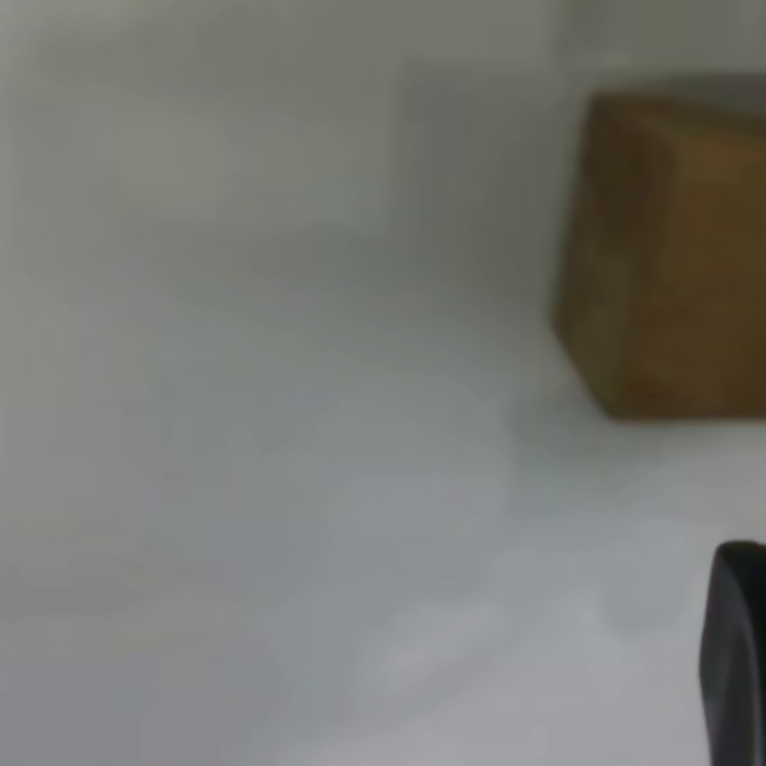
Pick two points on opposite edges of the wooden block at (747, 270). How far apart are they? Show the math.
Physical size ≈ 4.7 cm
Endpoints: (747, 76), (747, 417)
Size in pixels = 417 - 76 = 341 px
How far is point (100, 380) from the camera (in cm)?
13.8
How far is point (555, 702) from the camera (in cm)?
17.6
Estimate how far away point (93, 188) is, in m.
0.126
